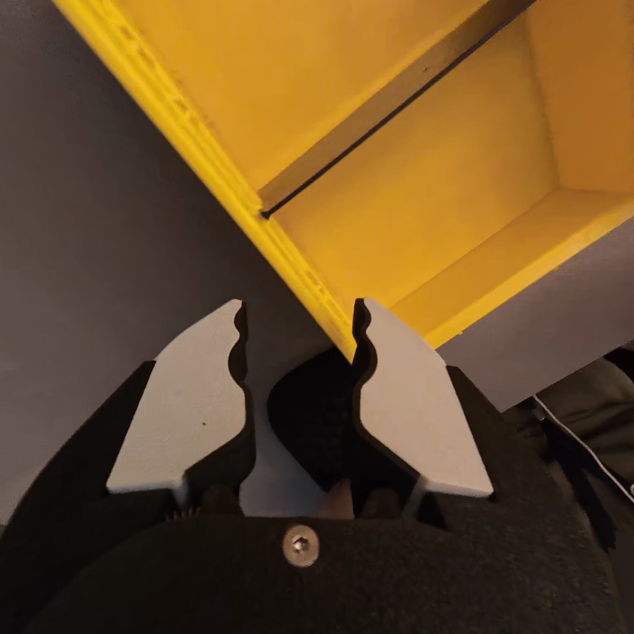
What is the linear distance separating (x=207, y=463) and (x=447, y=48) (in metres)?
0.215

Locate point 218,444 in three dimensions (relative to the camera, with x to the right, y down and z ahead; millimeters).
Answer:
(-21, 28, 67)

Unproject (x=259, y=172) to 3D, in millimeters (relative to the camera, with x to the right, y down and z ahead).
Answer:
(-36, -88, 196)

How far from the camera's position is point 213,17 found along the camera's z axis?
6.36 inches

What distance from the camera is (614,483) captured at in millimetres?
346

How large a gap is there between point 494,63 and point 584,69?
0.048 m

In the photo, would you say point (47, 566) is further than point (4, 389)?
No

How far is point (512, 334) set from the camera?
0.307 metres

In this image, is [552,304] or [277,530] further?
[552,304]

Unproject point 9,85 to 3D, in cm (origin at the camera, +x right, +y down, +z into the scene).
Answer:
(-15.2, -11.4, 15.3)

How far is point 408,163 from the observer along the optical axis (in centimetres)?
21.7

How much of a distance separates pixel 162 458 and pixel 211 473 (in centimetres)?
1.1

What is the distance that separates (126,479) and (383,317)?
0.288ft

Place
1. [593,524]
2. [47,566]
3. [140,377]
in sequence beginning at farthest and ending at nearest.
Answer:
[593,524]
[140,377]
[47,566]

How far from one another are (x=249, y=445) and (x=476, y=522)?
1.89 inches

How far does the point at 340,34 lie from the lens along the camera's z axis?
178 mm

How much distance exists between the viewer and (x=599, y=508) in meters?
0.342

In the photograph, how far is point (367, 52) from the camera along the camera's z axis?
7.27 inches

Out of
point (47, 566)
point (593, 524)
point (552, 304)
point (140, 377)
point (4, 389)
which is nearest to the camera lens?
point (47, 566)

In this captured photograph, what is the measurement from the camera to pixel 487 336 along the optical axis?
11.84 inches

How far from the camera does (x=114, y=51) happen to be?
0.085m

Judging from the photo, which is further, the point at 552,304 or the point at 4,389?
the point at 552,304

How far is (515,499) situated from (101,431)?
3.41 inches
